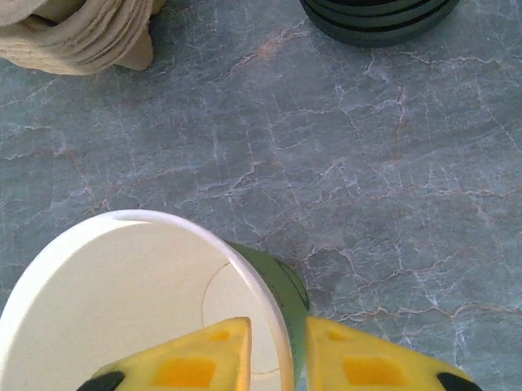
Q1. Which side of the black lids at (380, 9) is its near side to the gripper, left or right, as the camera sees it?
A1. left

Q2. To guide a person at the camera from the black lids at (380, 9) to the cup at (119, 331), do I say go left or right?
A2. left

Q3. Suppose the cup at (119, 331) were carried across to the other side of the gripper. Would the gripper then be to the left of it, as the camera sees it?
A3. yes

